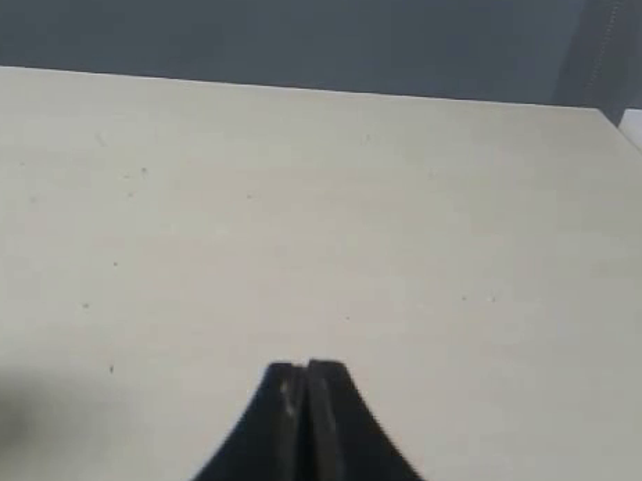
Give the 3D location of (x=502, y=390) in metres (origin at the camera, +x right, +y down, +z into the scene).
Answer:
(0.099, 0.081, 0.376)

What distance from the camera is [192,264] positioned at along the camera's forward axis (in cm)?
43.6

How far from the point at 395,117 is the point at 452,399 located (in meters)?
0.349

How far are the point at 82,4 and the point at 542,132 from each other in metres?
0.572

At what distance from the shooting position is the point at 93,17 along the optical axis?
2.800 feet

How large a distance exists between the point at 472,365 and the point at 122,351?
0.635ft

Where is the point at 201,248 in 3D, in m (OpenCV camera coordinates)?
(-0.079, 0.005, 0.450)

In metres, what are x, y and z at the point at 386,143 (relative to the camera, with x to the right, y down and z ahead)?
(0.058, -0.086, 0.604)

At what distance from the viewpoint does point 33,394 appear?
33.9 cm

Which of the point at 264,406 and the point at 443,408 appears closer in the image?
the point at 264,406

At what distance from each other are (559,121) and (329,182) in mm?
281

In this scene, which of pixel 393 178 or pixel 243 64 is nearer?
pixel 393 178

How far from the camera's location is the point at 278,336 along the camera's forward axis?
39.1cm

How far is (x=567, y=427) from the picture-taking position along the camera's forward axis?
1.181 feet

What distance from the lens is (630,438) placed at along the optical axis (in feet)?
1.176

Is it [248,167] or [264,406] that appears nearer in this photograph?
[264,406]

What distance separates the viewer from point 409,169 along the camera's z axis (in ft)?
1.865

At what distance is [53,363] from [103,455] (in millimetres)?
67

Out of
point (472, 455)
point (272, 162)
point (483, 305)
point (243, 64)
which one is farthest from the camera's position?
point (243, 64)

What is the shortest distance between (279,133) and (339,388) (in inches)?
19.95

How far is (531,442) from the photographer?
34.9 cm

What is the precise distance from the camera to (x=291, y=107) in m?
0.643

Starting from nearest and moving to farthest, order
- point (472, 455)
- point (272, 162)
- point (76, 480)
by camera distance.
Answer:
point (76, 480) < point (472, 455) < point (272, 162)
